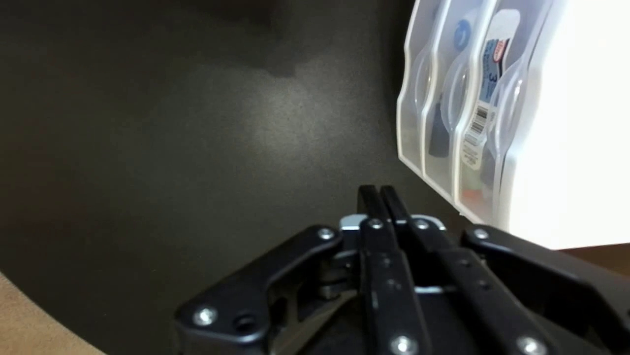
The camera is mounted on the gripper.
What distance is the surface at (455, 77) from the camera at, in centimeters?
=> 27.0 centimeters
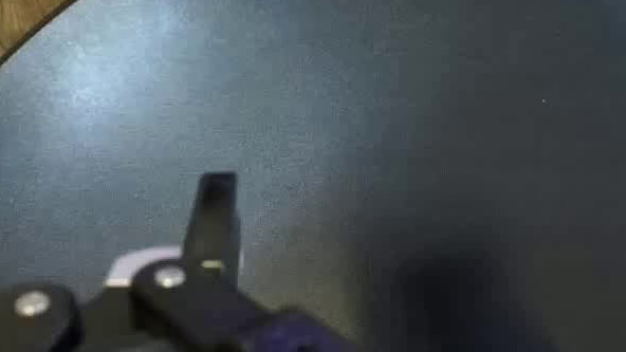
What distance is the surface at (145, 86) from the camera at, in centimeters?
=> 47.4 centimeters
